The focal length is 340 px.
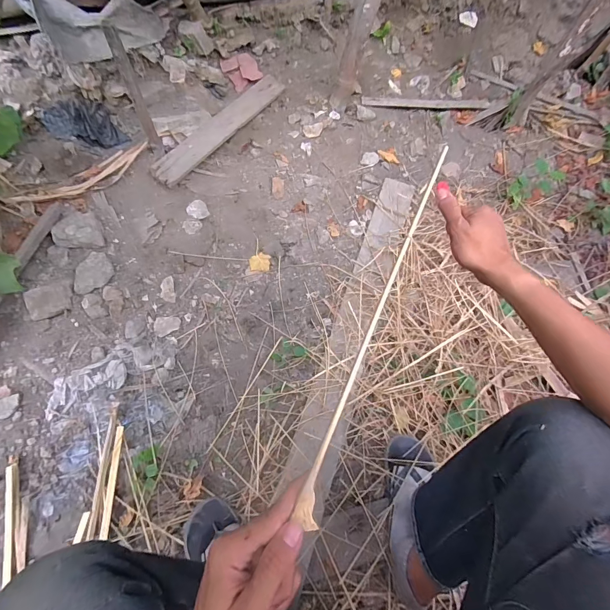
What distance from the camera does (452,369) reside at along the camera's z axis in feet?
2.714

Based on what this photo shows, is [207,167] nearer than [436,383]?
No

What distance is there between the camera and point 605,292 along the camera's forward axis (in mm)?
949

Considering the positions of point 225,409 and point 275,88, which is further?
point 275,88

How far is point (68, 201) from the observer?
0.968 m

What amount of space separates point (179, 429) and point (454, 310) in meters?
0.757

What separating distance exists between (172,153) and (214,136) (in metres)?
0.148

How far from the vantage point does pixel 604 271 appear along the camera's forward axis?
98.5 cm

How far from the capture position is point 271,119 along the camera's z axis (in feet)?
3.815

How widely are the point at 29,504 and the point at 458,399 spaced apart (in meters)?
0.966

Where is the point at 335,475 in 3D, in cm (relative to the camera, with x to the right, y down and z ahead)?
(6.6, 37.2, 73.5)

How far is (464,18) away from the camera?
130.5 cm

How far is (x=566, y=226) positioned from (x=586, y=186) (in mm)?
242

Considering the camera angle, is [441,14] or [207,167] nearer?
[207,167]

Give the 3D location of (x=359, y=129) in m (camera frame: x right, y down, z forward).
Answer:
(0.196, -0.626, 1.199)

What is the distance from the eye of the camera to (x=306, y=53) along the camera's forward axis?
1.253m

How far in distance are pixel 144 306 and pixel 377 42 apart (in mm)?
1327

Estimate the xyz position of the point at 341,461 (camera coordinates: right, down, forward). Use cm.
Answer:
(8.1, 34.8, 74.9)

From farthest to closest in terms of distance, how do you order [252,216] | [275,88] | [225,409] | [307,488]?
[275,88]
[252,216]
[225,409]
[307,488]

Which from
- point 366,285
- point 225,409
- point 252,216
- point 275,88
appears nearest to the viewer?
point 225,409

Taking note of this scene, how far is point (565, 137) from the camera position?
1.247 m

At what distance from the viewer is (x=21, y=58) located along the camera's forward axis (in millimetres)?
1001

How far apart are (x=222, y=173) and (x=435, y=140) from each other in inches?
30.21
